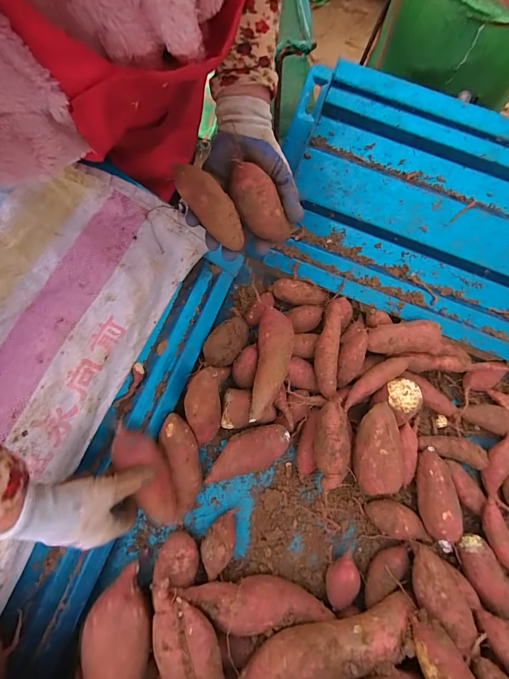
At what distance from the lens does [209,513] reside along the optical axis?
508 millimetres

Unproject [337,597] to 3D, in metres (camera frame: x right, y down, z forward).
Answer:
(0.112, 0.348, 0.453)

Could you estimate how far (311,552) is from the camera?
493 millimetres

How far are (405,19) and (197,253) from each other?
27.12 inches

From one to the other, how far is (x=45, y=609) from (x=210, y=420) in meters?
0.320

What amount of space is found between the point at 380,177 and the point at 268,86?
0.226 meters

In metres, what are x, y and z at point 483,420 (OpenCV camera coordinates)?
(0.341, 0.121, 0.500)

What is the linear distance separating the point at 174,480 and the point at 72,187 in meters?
0.397

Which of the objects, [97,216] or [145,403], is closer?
[97,216]

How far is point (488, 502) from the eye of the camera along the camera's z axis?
47.1 centimetres

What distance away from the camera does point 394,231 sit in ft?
1.707

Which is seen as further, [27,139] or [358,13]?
[358,13]

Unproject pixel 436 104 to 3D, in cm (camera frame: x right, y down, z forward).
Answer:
(25.7, -33.0, 47.2)

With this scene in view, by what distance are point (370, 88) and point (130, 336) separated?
494mm

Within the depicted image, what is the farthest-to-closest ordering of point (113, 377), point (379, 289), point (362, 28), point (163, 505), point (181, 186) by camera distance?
point (362, 28) > point (379, 289) > point (113, 377) > point (163, 505) > point (181, 186)

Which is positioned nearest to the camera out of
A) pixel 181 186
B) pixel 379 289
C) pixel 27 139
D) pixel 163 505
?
pixel 27 139

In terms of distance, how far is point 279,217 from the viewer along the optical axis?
397 millimetres

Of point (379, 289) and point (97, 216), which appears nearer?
point (97, 216)

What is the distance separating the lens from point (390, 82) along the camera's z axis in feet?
1.557

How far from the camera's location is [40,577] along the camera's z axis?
0.445m

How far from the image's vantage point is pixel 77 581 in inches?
17.63

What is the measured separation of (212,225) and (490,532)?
55.0 centimetres

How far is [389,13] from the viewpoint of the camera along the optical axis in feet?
2.390
